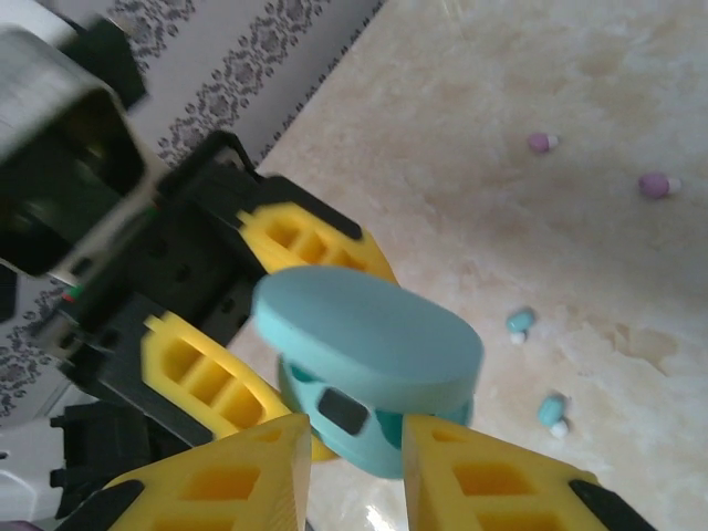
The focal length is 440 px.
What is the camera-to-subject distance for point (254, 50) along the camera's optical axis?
621 millimetres

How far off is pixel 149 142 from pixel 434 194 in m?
0.397

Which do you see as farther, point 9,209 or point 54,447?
point 54,447

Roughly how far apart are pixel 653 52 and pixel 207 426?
0.483 meters

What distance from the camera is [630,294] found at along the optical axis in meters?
0.324

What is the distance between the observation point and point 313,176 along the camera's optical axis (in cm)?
56.2

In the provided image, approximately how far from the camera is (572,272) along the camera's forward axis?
35.2cm

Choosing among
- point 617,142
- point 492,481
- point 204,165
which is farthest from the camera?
point 617,142

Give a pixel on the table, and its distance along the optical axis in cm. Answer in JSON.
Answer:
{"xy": [575, 66], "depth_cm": 42.9}

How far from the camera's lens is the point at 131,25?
516mm

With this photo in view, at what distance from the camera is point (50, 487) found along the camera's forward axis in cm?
32.2

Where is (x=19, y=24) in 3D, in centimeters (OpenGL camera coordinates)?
(-7.8, 5.7, -10.1)

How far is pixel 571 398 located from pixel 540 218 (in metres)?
0.156

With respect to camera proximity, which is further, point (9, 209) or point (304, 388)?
point (304, 388)

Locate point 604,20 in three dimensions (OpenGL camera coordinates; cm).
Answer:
(25.3, 25.2, -43.4)

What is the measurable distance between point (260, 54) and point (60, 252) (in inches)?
24.05

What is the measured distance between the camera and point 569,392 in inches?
12.53

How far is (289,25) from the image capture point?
637 millimetres
